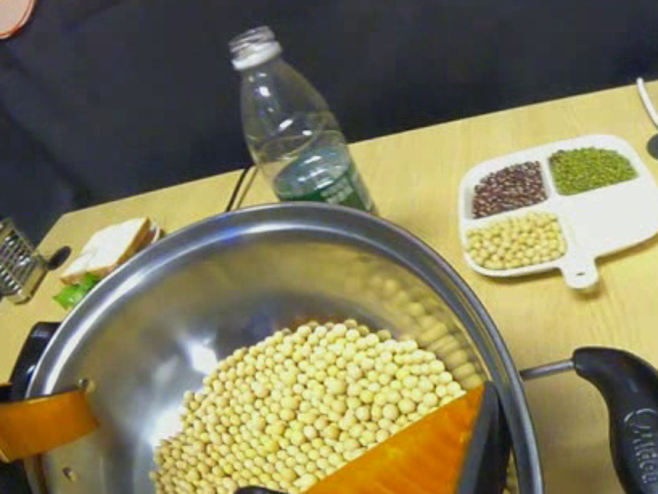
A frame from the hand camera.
Where along the depth axis is the pot located at (190, 319), counting from the camera?
Options: 55.7 centimetres | 26.1 centimetres
Answer: 26.1 centimetres
What's the distance between point (205, 316) and the divided dish located at (560, 214)?
Options: 13.2 centimetres | 25.0 centimetres
Answer: 25.0 centimetres
What's the range from the camera to the bottle located at (290, 131)?
Options: 325.7 centimetres | 67.7 centimetres | 30.9 centimetres | 148.5 centimetres
Answer: 30.9 centimetres
Between point (554, 74) and the divided dish located at (560, 214), which is further from where the shot was taken?
Options: the divided dish located at (560, 214) | point (554, 74)
Answer: point (554, 74)
What is the Euclidean distance between the pot located at (190, 319) and the bottle located at (290, 131)?
Options: 13.7 centimetres | 6.3 centimetres | 29.8 centimetres
Answer: 13.7 centimetres
Could you estimate how far point (317, 319) is from the camera?
Options: 6.8 centimetres | 13.2 centimetres | 25.6 centimetres
Answer: 25.6 centimetres
Depth estimate for point (205, 316), please.
Options: 17.9 centimetres | 12.3 centimetres | 26.2 centimetres
Answer: 26.2 centimetres
